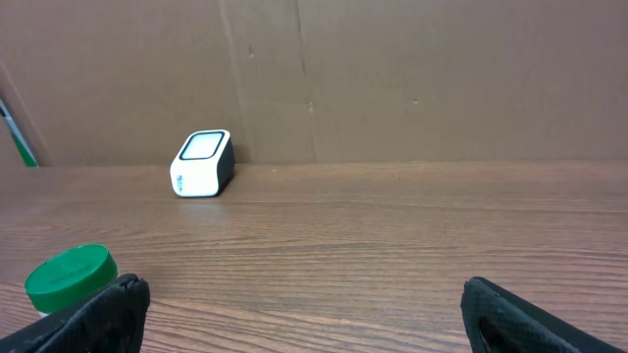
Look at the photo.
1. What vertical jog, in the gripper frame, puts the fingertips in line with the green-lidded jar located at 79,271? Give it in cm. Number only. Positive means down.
12
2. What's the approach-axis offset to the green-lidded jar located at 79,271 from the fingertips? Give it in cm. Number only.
15
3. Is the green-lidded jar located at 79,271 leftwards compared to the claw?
Yes
